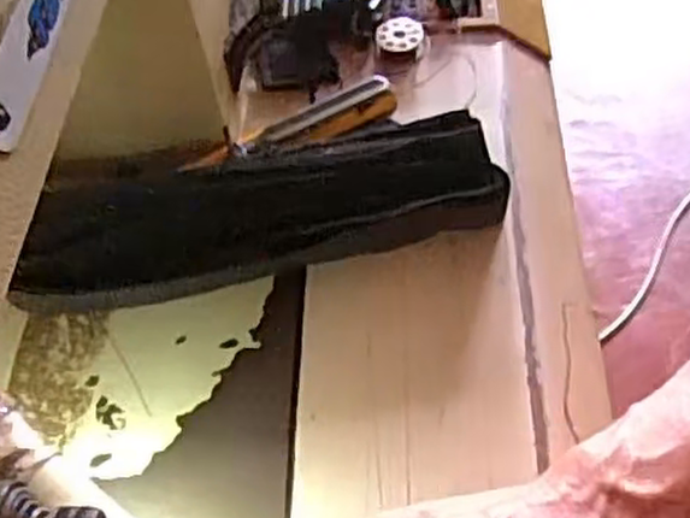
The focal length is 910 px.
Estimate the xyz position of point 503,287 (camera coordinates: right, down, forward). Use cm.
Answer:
(6.7, 1.2, 38.6)

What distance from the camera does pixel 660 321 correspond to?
1277 mm

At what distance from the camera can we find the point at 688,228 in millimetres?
1391

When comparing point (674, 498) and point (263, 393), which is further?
point (263, 393)

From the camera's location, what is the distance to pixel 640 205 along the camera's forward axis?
1441 mm

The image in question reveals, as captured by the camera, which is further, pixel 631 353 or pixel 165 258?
pixel 631 353

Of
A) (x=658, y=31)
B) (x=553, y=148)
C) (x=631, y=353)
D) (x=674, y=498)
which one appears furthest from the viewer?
(x=658, y=31)

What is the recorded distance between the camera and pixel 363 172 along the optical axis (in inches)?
15.84

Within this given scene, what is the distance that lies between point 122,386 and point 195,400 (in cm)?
3.2

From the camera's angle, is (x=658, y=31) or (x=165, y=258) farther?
(x=658, y=31)

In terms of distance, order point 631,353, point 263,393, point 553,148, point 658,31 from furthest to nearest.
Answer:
point 658,31, point 631,353, point 553,148, point 263,393

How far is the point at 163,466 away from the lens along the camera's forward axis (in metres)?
0.347

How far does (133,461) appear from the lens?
34.9 cm

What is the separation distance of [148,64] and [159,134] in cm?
3.8

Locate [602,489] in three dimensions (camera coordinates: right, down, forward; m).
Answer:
(0.079, 0.071, 0.282)

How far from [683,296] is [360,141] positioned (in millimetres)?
1026

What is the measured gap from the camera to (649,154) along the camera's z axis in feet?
4.955

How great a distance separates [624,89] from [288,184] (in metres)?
1.316

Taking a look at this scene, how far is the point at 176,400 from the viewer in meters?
0.366

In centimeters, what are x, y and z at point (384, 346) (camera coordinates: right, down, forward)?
(1.6, 3.6, 37.0)

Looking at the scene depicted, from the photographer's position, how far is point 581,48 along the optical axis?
64.63 inches

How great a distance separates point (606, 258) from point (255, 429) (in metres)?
1.107

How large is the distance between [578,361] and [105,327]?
203mm
